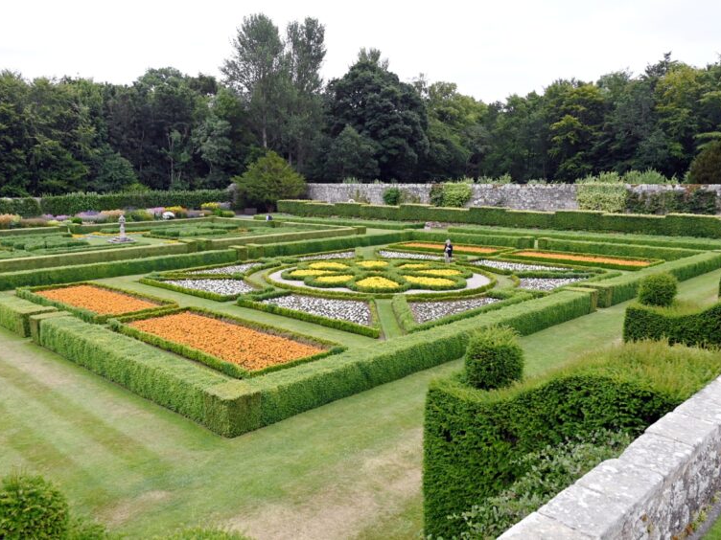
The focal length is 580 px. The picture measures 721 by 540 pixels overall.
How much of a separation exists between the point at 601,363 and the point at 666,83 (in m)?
52.9

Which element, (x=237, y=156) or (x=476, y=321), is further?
(x=237, y=156)

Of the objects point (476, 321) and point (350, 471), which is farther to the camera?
point (476, 321)

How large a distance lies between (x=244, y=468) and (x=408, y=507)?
6.67ft

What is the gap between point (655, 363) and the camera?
17.8 feet

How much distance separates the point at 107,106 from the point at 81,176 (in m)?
10.2

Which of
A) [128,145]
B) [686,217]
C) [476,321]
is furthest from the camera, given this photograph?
[128,145]

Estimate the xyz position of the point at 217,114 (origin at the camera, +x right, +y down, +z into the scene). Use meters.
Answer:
(-13.48, -14.66, 54.30)

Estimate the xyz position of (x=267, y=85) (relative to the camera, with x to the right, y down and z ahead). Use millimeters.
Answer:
(-8505, -16804, 52545)

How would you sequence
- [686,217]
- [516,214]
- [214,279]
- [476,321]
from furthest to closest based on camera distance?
[516,214], [686,217], [214,279], [476,321]

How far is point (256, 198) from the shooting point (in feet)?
153

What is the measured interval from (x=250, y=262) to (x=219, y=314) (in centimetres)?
851

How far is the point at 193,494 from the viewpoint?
623cm

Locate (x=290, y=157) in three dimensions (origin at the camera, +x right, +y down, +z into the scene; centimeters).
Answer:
(-667, -1083, 5545)

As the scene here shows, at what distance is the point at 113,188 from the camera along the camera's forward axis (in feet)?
170

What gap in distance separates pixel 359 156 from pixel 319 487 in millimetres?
46643

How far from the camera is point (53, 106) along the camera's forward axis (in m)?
49.7

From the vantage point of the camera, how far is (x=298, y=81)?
178ft

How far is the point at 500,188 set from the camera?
3883 centimetres

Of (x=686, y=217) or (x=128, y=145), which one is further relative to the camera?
(x=128, y=145)

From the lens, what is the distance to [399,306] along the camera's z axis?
13.9 meters

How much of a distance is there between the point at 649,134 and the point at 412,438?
4877cm

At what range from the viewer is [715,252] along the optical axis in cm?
2093
